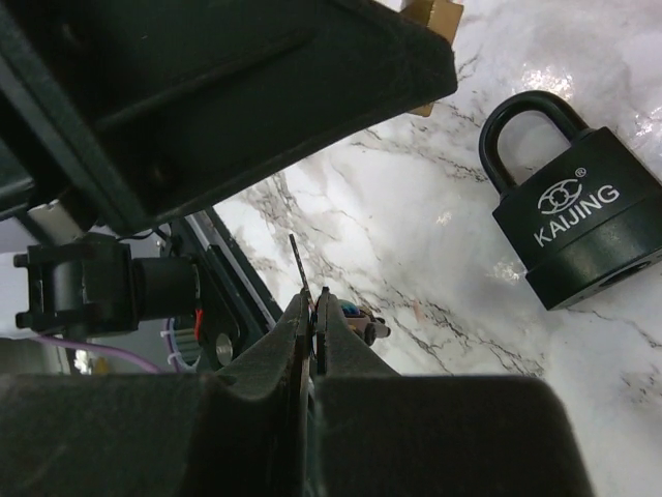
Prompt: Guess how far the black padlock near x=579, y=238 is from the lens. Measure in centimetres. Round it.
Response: approx. 14 centimetres

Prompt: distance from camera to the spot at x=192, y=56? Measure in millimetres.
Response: approx. 85 millimetres

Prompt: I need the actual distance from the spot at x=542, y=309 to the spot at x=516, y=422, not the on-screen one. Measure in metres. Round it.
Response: approx. 0.17 metres

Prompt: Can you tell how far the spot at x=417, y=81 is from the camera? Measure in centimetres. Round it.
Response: approx. 9 centimetres

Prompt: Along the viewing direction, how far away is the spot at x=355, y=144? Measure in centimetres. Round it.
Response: approx. 26 centimetres

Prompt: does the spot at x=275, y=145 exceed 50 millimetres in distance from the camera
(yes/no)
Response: yes

